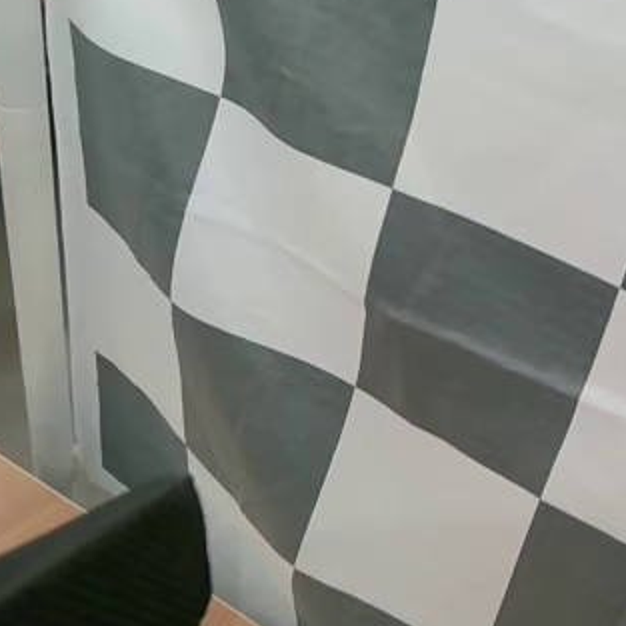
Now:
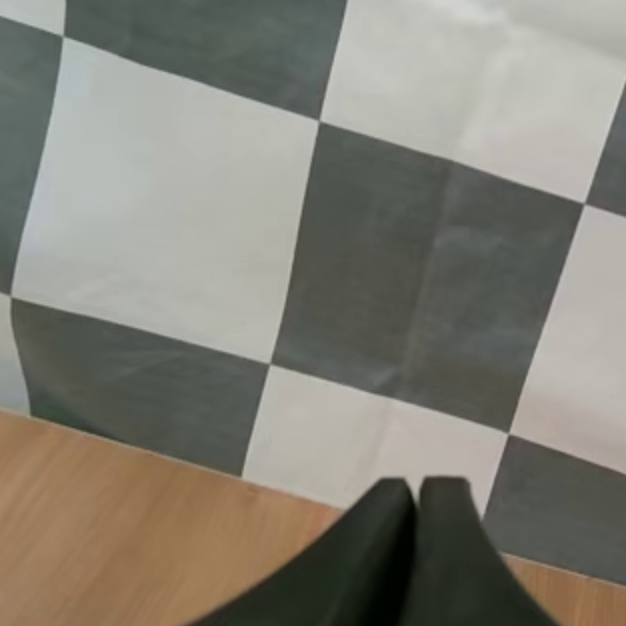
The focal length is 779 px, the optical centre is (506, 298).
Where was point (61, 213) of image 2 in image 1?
[336, 510]
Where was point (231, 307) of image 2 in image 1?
[453, 611]
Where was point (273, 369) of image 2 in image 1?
out of view
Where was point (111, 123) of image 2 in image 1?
[380, 457]
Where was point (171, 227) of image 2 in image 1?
[414, 541]
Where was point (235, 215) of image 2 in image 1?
[464, 546]
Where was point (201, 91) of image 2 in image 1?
[449, 452]
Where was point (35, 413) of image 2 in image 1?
out of view
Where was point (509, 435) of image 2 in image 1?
out of view
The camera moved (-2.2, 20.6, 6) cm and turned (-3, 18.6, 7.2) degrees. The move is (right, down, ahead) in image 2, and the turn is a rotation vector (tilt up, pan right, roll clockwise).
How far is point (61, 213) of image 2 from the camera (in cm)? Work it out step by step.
Match in image 1: (336, 510)
Lens distortion: small
With the camera's turn undone = (336, 510) rotated by (3, -18.6, -7.2) degrees = (76, 530)
Disparity in y = 530 - 213 = 317 px
Pixels from centre = 530 - 298 = 232 px
Depth = (focal length · move down - pixels from centre · move ahead) / disparity = (779 · 20.6 - 232 · 6) / 317 = (16047.4 - 1392) / 317 = 14655.4 / 317 = 46.2 cm
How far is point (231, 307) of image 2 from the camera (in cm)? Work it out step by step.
Match in image 1: (453, 611)
Lens distortion: small
With the camera's turn undone = (453, 611) rotated by (3, -18.6, -7.2) degrees = (229, 605)
Disparity in y = 605 - 307 = 298 px
Pixels from centre = 605 - 298 = 307 px
Depth = (focal length · move down - pixels from centre · move ahead) / disparity = (779 · 20.6 - 307 · 6) / 298 = (16047.4 - 1842) / 298 = 14205.4 / 298 = 47.7 cm
